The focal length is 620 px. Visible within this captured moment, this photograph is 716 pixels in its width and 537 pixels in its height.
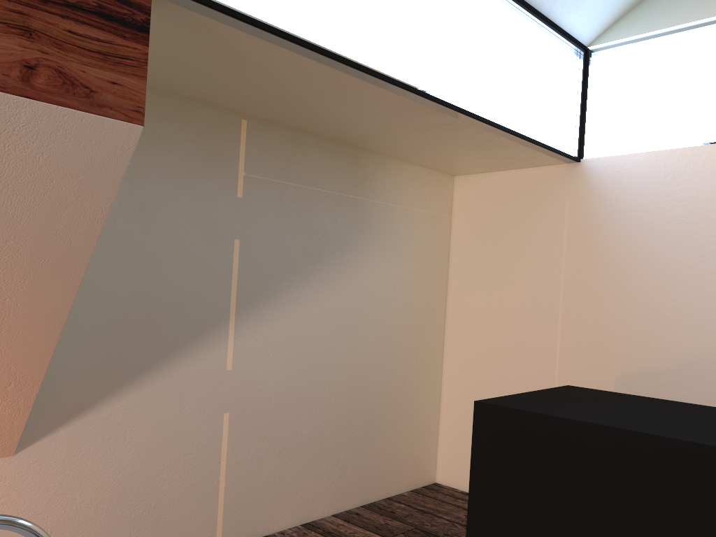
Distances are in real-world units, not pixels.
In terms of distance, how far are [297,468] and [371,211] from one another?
1.38m

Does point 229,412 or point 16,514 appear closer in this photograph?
point 16,514

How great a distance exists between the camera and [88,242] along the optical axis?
1679 mm

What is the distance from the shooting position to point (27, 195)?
1.50 metres

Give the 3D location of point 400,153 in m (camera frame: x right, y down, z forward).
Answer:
(0.23, -0.75, 3.30)

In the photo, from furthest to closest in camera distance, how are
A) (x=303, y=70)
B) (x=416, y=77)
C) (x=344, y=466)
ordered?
1. (x=344, y=466)
2. (x=416, y=77)
3. (x=303, y=70)

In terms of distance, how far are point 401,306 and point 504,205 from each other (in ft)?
2.77

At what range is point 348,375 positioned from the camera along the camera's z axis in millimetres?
3246

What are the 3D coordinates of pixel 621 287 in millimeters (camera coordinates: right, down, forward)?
(1321, -31, 3101)

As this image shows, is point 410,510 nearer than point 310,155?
No

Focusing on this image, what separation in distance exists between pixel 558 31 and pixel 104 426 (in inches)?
110

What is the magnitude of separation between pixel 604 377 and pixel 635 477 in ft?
4.10

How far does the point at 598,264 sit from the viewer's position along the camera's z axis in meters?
3.19

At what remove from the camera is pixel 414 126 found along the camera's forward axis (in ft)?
9.04

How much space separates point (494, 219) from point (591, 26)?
111cm

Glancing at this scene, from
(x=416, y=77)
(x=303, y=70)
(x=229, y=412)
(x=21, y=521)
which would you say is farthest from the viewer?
(x=229, y=412)

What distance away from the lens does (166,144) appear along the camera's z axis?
246cm

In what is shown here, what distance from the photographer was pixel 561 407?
91.3 inches

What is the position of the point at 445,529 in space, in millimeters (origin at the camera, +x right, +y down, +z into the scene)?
(439, 1191, 3123)

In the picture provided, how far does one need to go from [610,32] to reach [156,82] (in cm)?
234

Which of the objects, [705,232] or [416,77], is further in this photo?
[705,232]

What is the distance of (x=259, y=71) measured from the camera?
85.2 inches

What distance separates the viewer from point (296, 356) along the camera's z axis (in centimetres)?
298
